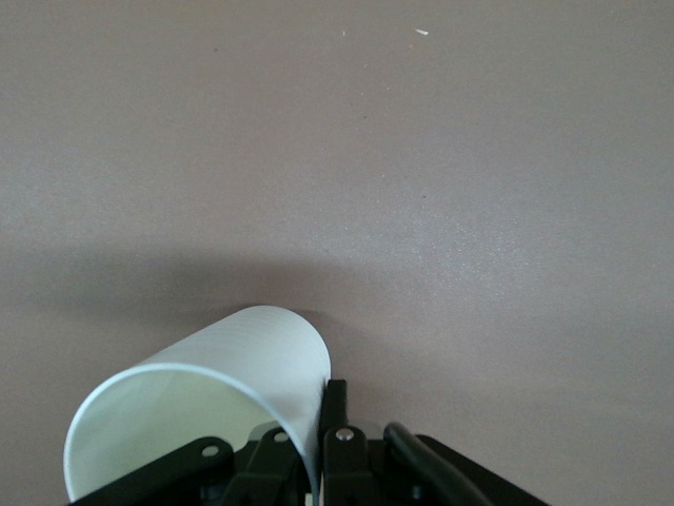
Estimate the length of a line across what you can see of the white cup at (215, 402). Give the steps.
Actual span ≈ 7.1 cm
Endpoints: (83, 402), (320, 403)
Apparent span = √((320 − 83)² + (403 − 402)²) = 237 px
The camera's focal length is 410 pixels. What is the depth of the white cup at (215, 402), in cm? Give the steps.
Depth = focal length × actual span ÷ apparent span = 410 × 7.1 ÷ 237 = 12.3 cm
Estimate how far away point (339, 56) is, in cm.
20.2
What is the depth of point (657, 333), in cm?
20.0
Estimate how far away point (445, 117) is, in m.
0.202
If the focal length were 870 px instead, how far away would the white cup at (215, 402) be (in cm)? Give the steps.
Depth = focal length × actual span ÷ apparent span = 870 × 7.1 ÷ 237 = 26.1 cm
